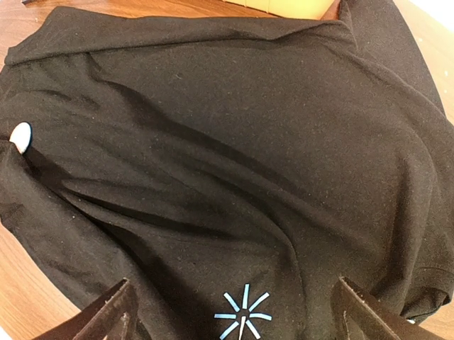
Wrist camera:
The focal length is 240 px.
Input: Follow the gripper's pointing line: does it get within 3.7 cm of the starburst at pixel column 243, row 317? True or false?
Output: False
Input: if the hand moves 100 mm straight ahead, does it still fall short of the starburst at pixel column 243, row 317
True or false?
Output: False
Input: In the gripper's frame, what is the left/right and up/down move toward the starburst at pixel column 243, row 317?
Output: 0.9 cm right; 8.8 cm down
